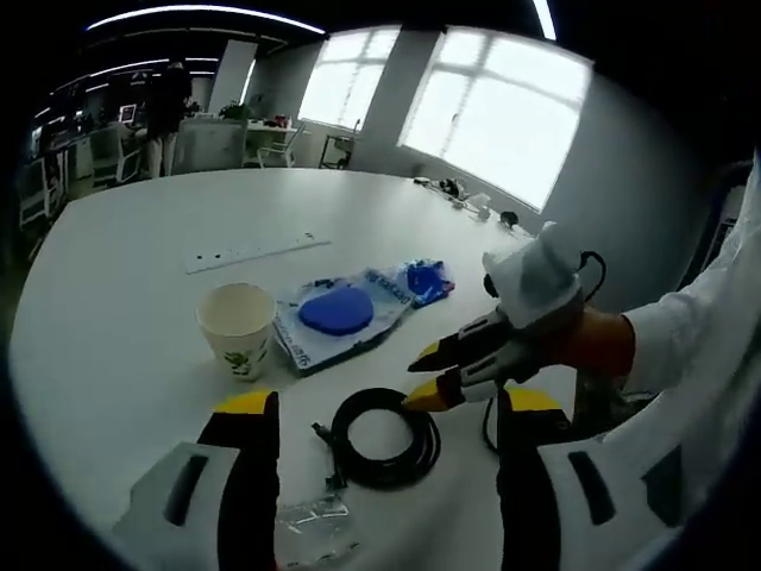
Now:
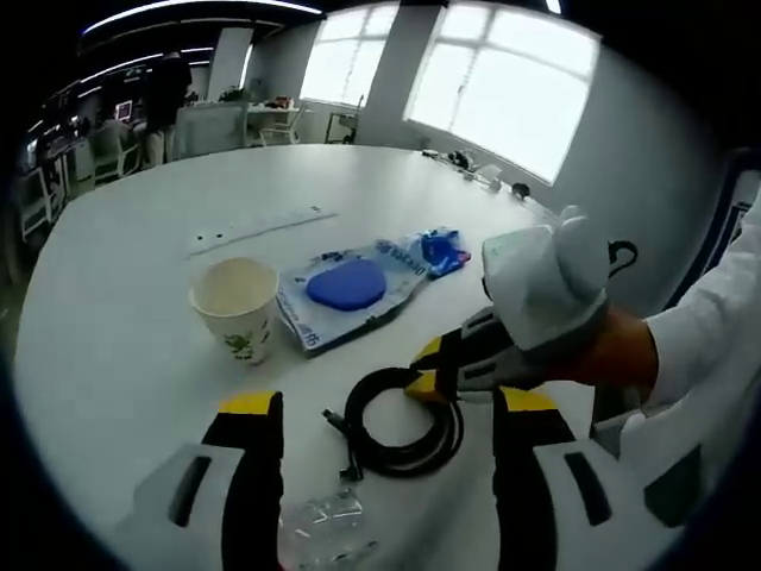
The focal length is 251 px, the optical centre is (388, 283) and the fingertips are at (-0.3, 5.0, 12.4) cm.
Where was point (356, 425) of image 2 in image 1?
[341, 438]
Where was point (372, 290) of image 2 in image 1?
[360, 317]
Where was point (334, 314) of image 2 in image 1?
[324, 338]
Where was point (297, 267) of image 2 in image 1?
[291, 292]
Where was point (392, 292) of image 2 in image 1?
[379, 319]
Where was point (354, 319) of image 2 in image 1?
[343, 343]
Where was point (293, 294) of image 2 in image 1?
[287, 318]
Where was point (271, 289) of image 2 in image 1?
[269, 313]
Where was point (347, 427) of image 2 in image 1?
[333, 439]
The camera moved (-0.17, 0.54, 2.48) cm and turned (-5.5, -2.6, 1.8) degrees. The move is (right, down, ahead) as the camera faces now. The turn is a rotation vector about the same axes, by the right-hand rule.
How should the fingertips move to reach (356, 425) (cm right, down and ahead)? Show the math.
In image 1: (341, 438)
Lens distortion: too large to triangulate
Depth by eye: about 17.7 cm
Right of the camera: about -2.6 cm
Down from the camera: about 11.4 cm
From the fingertips = (right, down, depth) - fingertips = (-2.6, 11.4, 17.7) - (-0.3, 5.0, 12.4) = (-2.3, 6.4, 5.3) cm
Is that point where the fingertips would close? no
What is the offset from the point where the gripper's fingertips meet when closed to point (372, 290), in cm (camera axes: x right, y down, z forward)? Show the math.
In image 1: (360, 317)
Lens distortion: small
Corrected for the turn = (360, 317) rotated by (5.5, 2.6, -1.8) degrees = (372, 293)
Shift in y = 293 - 290 = 3 px, too small to triangulate
Depth by eye: about 30.6 cm
Right of the camera: about -1.9 cm
Down from the camera: about 1.0 cm
From the fingertips = (right, down, depth) - fingertips = (-1.9, 1.0, 30.6) - (-0.3, 5.0, 12.4) = (-1.6, -4.0, 18.2) cm
Is that point where the fingertips would close? no
